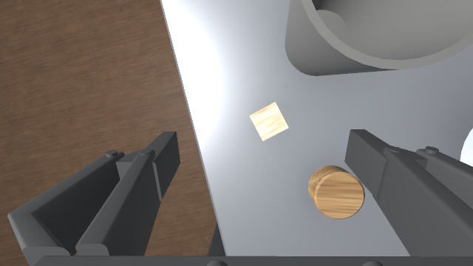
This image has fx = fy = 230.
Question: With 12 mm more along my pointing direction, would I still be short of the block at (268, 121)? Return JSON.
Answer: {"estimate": true}

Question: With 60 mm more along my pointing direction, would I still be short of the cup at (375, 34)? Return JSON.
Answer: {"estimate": false}

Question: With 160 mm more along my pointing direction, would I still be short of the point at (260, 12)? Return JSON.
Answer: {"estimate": false}

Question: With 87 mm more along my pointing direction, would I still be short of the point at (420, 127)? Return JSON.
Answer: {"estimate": false}

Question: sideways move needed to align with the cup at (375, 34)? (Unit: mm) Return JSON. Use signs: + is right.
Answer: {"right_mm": 65}

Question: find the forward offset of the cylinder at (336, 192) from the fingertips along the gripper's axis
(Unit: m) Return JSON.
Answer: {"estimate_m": 0.011}

